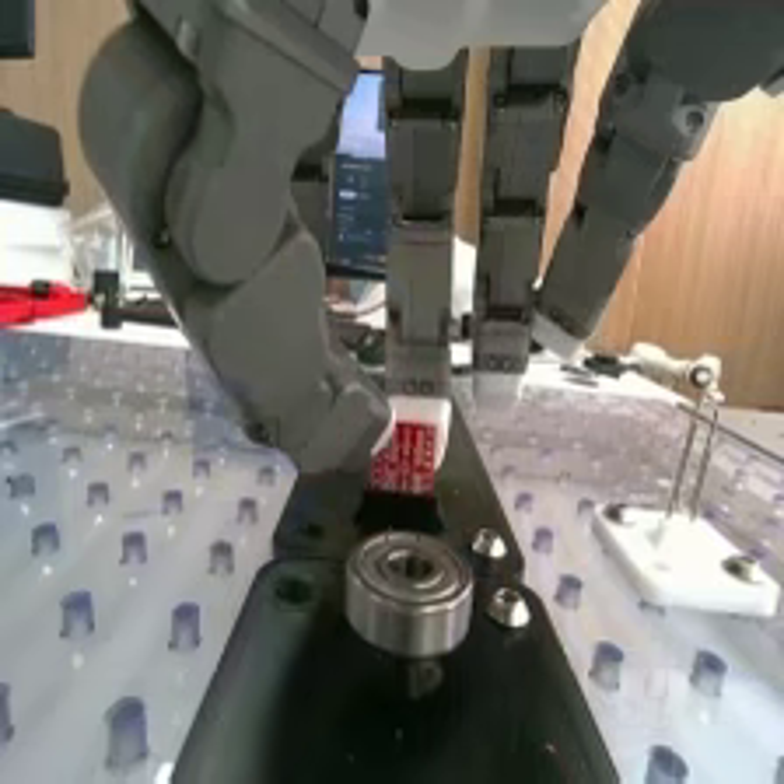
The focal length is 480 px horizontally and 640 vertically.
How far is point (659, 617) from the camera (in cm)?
12.9
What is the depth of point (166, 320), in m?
0.823
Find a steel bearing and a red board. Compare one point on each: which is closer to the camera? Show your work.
Steel bearing: pixel (407, 596), depth ≈ 8.4 cm
Red board: pixel (404, 460), depth ≈ 14.9 cm
Comparison: 8.4 < 14.9
Closer to the camera: steel bearing
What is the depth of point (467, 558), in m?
0.131
